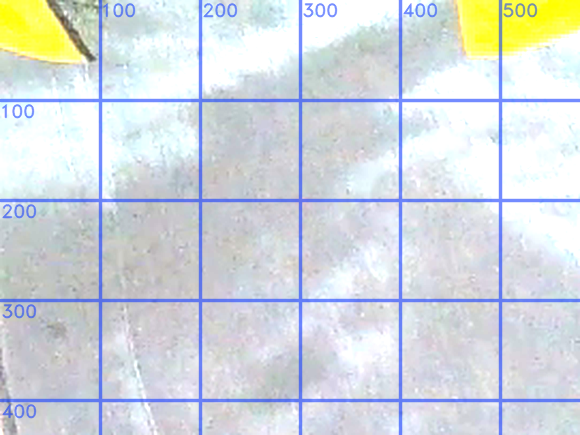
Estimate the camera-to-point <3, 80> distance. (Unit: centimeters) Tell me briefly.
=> Point <3, 80> sits about 15.9 centimeters away.
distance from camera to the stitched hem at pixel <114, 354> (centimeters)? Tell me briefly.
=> About 14.2 centimeters from the camera.
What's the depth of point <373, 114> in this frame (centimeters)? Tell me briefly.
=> That's 17.5 centimeters.
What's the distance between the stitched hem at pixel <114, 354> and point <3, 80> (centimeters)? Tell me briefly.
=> roughly 5.6 centimeters
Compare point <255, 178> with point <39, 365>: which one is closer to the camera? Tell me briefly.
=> Point <39, 365>, by the look of it.
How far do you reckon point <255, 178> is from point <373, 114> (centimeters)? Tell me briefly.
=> Straight line: 3.0 centimeters.
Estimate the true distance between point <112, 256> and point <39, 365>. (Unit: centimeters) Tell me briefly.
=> About 2.3 centimeters apart.
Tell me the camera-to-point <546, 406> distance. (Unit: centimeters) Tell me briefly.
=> It's roughly 15.6 centimeters from the lens.
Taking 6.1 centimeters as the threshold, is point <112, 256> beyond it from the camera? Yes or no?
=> yes
